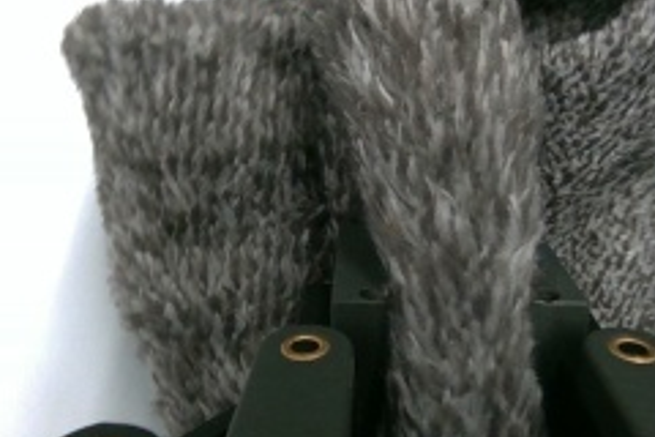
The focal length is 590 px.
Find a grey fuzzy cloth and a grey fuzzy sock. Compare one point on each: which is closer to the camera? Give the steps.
Grey fuzzy cloth: at (438, 80), depth ≈ 7.6 cm
Grey fuzzy sock: at (192, 69), depth ≈ 9.8 cm
Compare the depths: 7.6 < 9.8
Closer: grey fuzzy cloth
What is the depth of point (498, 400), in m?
0.07
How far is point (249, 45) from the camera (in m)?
0.10
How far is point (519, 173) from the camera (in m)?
0.08
